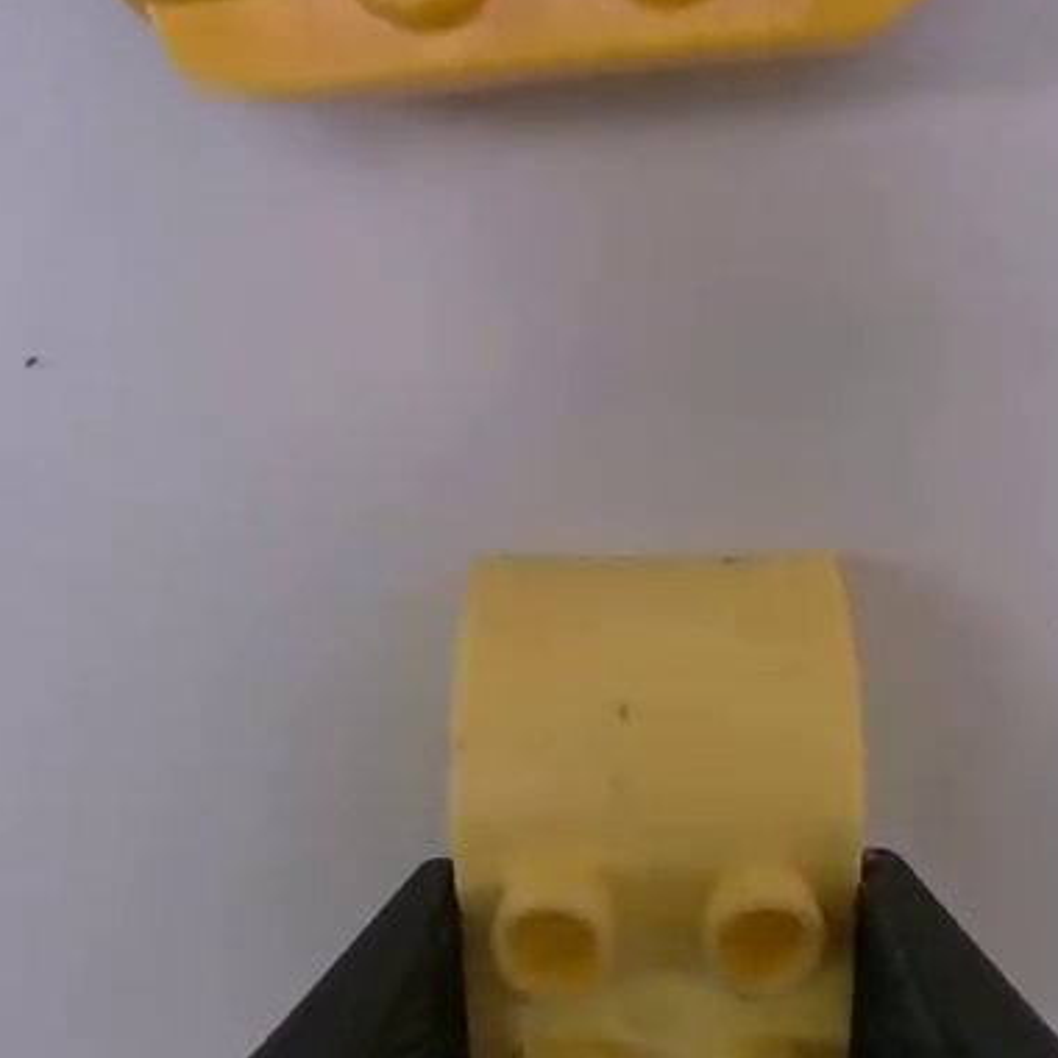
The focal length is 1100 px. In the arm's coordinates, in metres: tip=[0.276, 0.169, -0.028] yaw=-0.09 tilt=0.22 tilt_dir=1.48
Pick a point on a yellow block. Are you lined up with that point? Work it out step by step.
Yellow block: pixel (652, 739)
Where the gripper would land: (657, 917)
Gap right in the image ≈ 0.000 m
Gap up in the image ≈ 0.021 m
Image right, in the arm's axes = (cos(yaw), sin(yaw)) = (cos(-0.09), sin(-0.09)) = (0.996, -0.090)
Image up, in the arm's axes = (-sin(yaw), cos(yaw)) = (0.090, 0.996)
Move = gap right × image right + gap up × image up = 0.000 × (0.996, -0.090) + 0.021 × (0.090, 0.996) = (0.002, 0.021) m
Goal = tip + move = (0.276, 0.169) + (0.002, 0.021) = (0.278, 0.190) m
Length of the move = √(0.002² + 0.021²) = 0.021 m
Lined up (within 0.02 m)? 0.021 ≥ 0.02, so no
